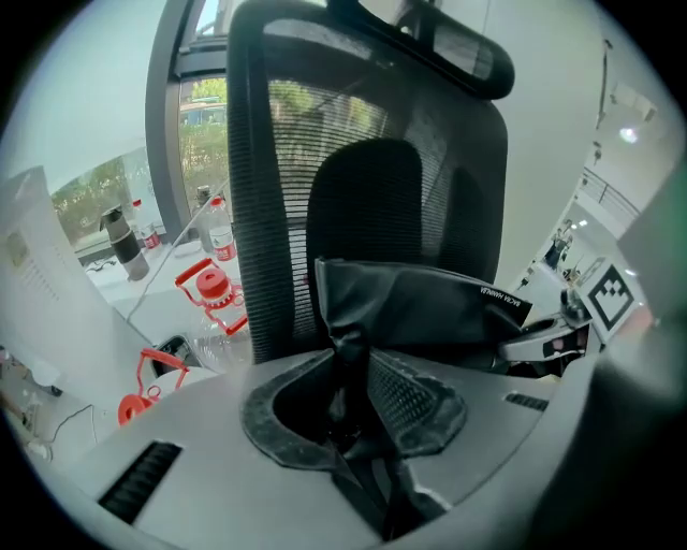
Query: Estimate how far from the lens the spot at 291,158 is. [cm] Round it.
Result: 10 centimeters.
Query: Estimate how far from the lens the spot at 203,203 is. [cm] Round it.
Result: 39 centimeters.
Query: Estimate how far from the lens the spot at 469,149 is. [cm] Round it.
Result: 18 centimeters.
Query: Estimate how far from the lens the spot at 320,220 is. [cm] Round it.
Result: 12 centimeters.
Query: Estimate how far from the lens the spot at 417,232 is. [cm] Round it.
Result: 17 centimeters.
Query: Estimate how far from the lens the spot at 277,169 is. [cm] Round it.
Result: 10 centimeters.
